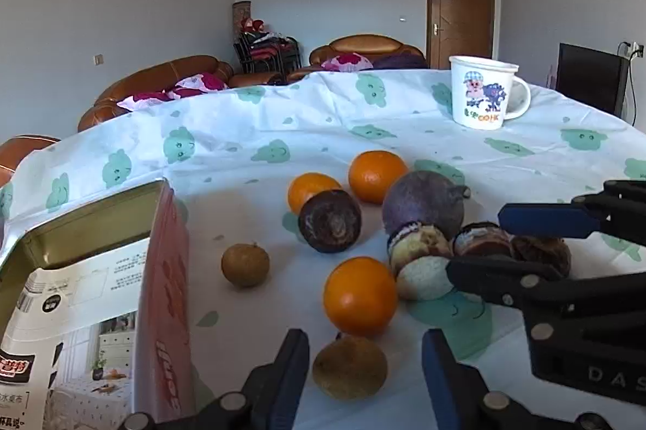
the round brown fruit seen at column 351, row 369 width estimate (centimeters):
2.6
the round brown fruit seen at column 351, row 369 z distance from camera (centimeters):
11.8
